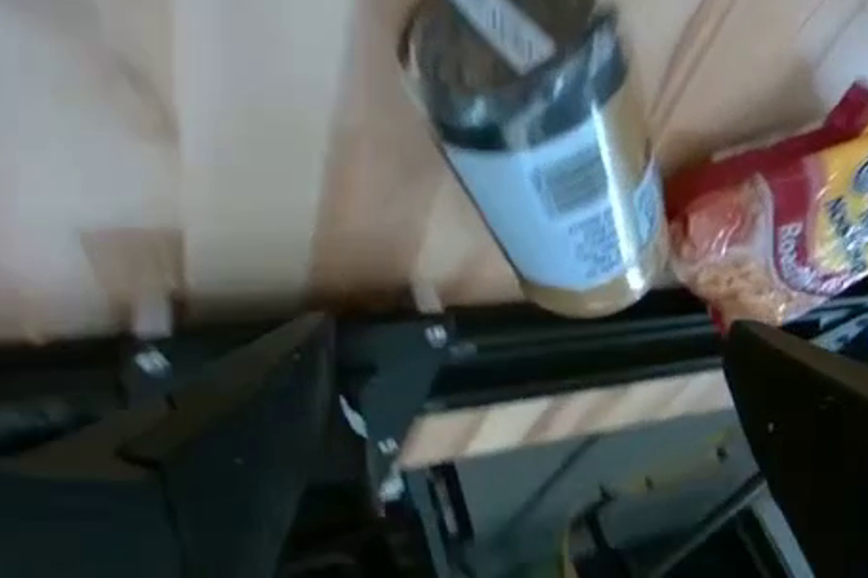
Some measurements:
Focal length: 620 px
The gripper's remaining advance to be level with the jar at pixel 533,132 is 5.0 cm.
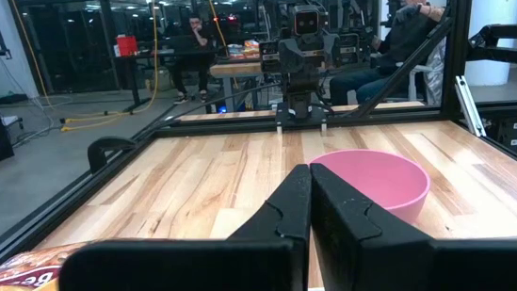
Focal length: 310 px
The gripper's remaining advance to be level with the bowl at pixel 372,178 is 27.3 cm.
